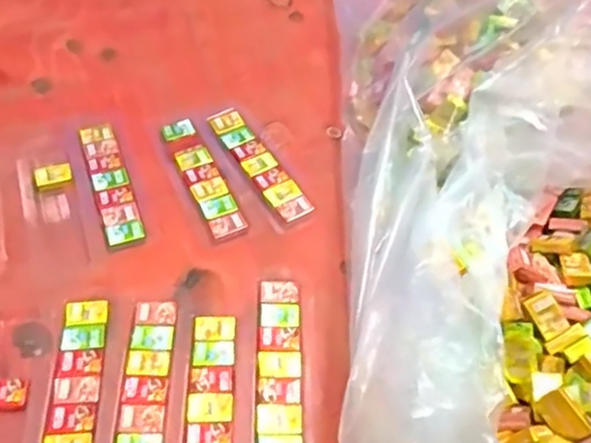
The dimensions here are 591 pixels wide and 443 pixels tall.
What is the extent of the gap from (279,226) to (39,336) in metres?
0.175

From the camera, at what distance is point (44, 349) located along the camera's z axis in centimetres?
38.4

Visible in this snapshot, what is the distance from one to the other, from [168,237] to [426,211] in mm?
182

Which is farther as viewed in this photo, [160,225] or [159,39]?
[159,39]

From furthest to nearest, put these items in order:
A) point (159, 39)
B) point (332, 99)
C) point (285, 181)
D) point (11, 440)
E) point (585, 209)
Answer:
point (159, 39) → point (332, 99) → point (285, 181) → point (585, 209) → point (11, 440)

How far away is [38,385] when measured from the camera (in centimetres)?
36.7

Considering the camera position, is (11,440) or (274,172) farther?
(274,172)

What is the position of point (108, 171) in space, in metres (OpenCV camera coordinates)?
(-0.141, -0.038, 0.466)

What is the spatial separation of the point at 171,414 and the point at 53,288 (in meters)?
0.123

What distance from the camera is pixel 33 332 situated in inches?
15.38

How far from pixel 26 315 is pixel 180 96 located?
0.791ft

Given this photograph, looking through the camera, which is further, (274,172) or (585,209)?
(274,172)

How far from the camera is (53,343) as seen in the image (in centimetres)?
38.5

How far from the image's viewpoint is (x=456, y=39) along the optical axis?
502 millimetres

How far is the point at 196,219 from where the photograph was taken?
452 mm

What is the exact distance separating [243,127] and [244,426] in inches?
9.68

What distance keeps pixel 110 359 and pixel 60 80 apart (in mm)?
296

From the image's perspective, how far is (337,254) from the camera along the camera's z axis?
0.438 meters

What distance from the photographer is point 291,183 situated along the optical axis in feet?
1.545

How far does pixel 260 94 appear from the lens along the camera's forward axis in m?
0.548

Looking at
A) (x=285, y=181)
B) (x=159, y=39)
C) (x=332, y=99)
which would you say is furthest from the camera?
(x=159, y=39)

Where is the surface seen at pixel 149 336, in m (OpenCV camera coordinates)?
(-0.092, 0.072, 0.386)

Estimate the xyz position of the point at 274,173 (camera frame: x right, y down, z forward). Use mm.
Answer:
(-16, -37, 475)
